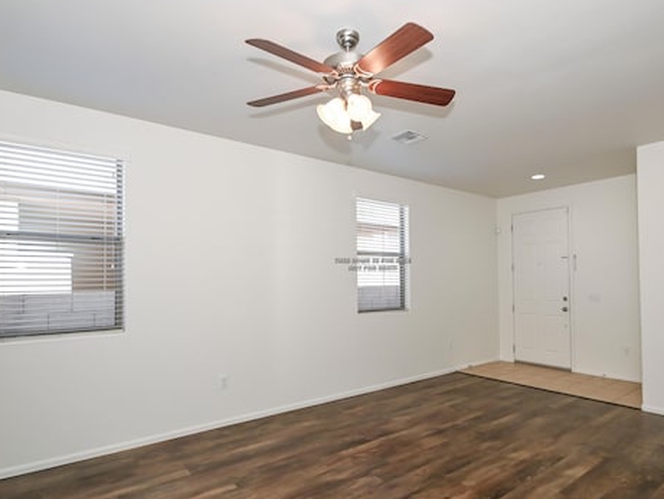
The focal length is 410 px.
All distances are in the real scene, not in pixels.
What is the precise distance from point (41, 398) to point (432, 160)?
409 cm

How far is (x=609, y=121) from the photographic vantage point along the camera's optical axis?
328 centimetres

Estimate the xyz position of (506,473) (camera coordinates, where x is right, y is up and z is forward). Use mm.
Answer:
(1227, -1572, 2677)

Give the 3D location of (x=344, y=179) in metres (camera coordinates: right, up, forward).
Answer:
(0.18, 0.82, 4.82)

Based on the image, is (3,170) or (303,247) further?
(303,247)

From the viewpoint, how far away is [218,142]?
4.02 meters

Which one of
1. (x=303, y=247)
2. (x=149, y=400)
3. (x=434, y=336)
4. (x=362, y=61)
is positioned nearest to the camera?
(x=362, y=61)

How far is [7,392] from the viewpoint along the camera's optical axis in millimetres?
3071

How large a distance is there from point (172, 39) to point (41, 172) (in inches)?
66.0

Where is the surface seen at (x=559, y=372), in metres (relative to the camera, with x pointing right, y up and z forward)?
(3.24, -1.75, 5.40)

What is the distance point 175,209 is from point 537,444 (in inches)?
145

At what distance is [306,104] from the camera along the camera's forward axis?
3205 mm

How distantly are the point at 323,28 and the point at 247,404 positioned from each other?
3.33m

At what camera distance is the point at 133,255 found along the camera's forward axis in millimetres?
3562

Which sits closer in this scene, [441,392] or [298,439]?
[298,439]

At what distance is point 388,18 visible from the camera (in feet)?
6.86

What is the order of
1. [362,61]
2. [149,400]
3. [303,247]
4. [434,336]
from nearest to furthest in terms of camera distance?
[362,61]
[149,400]
[303,247]
[434,336]

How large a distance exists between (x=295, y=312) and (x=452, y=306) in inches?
101

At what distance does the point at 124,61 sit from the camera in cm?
268

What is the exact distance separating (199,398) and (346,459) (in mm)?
1514

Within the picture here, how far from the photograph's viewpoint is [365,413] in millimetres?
4065

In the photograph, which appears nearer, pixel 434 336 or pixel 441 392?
pixel 441 392

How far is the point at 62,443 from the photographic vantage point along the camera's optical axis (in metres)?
3.21
